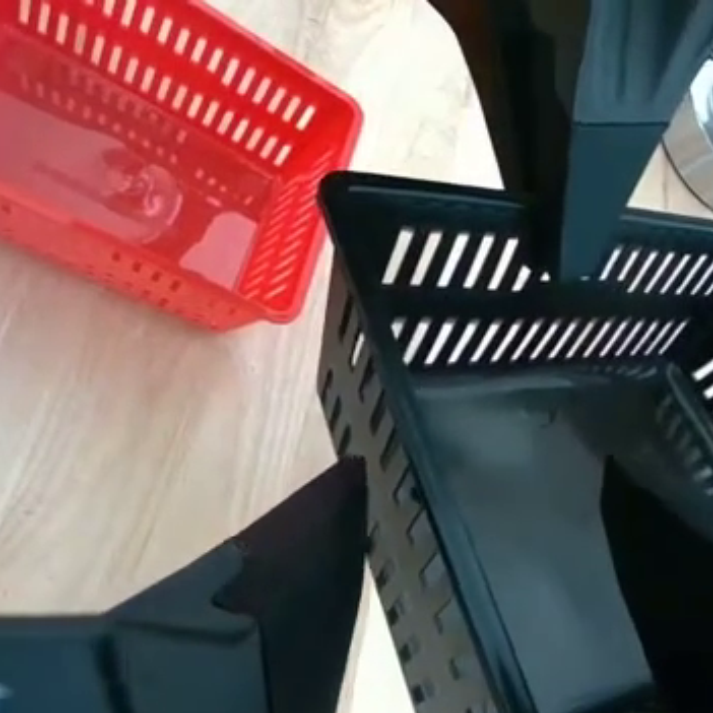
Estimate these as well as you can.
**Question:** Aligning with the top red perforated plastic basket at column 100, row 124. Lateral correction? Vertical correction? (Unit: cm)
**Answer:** 14.4 to the left; 5.7 up

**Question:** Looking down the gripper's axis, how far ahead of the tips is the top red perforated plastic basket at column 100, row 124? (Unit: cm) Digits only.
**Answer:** 19.7

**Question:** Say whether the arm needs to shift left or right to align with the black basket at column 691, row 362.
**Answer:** right

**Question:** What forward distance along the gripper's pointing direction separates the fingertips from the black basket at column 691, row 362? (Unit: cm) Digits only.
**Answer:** 11.1

